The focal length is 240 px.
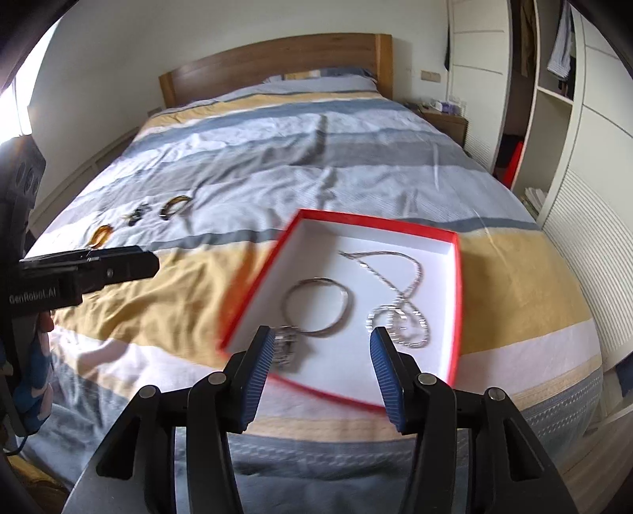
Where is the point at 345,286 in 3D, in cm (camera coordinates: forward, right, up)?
(27.4, 2.7, -1.9)

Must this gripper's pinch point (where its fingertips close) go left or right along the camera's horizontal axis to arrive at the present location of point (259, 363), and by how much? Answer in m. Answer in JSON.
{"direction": "left", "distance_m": 0.026}

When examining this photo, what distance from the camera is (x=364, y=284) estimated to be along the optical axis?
0.273 m

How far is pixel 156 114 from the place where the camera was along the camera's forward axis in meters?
1.217

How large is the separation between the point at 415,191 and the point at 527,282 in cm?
23.2

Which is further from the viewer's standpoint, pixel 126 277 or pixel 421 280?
pixel 421 280

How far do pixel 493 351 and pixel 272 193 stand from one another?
1.306ft

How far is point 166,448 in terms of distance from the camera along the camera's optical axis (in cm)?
4.4

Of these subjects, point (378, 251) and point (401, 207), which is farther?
point (401, 207)

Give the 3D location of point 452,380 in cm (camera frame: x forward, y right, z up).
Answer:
(15.8, 10.3, -8.7)

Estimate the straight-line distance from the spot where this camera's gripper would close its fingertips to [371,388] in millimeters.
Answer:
107

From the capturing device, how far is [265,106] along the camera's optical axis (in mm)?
1094

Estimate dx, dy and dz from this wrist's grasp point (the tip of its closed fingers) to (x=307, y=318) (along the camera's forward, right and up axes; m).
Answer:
(0.124, -0.017, -0.015)

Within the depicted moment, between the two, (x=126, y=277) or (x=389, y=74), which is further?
(x=389, y=74)

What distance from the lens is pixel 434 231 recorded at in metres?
0.267

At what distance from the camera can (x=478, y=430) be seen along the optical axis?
2.15 inches

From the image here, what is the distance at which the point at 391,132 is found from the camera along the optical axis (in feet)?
1.965

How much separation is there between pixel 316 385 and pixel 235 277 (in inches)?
6.41

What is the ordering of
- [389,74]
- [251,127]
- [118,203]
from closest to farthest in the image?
[118,203] < [251,127] < [389,74]

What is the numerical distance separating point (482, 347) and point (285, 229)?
25.9 centimetres

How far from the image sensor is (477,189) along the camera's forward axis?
377mm

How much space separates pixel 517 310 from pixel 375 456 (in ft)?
0.726

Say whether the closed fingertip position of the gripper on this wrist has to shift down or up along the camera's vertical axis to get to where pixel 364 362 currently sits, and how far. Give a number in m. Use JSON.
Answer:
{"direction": "down", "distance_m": 0.051}

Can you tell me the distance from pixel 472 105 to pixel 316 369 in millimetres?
1833

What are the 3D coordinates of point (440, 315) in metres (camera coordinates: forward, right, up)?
(0.234, 0.125, -0.048)

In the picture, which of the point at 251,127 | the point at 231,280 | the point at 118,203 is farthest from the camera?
the point at 251,127

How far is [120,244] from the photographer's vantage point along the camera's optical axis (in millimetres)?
368
